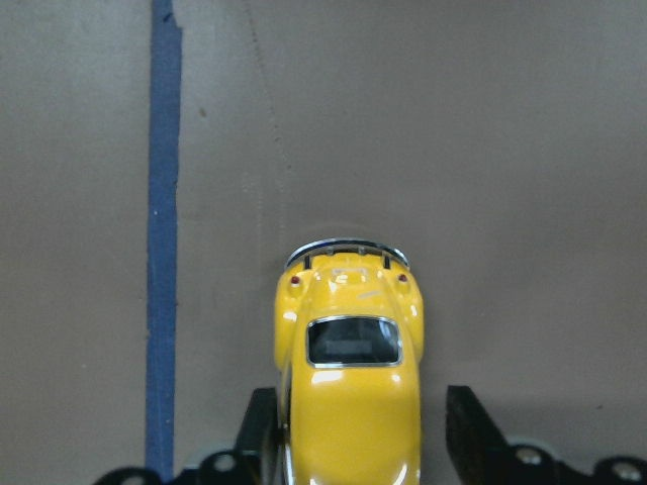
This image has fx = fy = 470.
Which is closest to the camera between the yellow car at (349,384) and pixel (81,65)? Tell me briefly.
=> The yellow car at (349,384).
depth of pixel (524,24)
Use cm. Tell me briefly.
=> 15.9 cm from the camera.
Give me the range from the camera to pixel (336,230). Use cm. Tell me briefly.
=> Pixel (336,230) sits about 16.3 cm away.
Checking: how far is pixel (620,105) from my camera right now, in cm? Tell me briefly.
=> 16.2 cm or so.
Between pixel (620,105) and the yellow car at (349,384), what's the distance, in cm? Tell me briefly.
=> 13.3 cm
